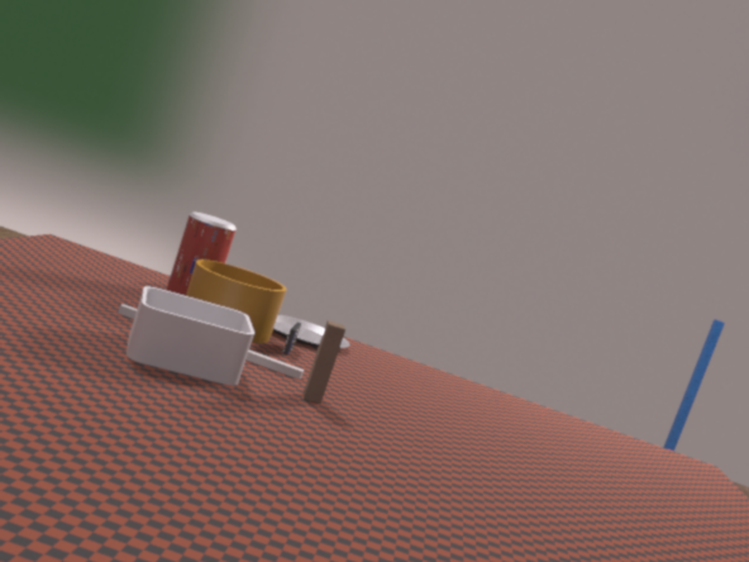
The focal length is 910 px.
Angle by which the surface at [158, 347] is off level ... 90 degrees
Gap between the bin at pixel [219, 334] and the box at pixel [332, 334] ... 7.3 centimeters
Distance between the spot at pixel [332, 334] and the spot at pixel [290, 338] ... 18.8 centimeters
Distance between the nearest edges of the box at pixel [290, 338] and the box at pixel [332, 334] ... 15.6 centimeters
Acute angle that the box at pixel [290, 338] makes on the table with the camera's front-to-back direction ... 0 degrees
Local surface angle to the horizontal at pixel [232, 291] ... 90 degrees
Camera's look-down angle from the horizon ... 7 degrees
